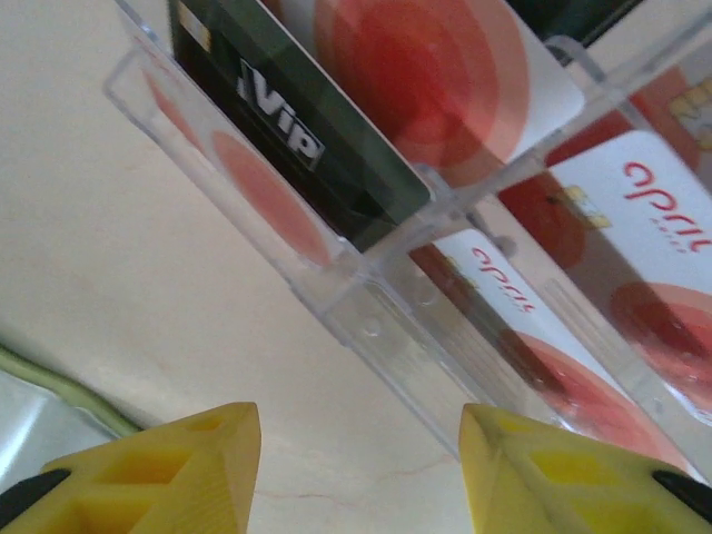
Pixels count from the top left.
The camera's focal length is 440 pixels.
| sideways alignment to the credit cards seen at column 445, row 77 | Right by 1.6 cm |
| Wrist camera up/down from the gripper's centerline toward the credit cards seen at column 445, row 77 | Up |
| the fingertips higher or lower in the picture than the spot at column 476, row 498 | Higher |
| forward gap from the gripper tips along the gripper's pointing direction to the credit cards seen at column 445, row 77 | 2.2 cm |
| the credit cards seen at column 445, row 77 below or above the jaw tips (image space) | Above |
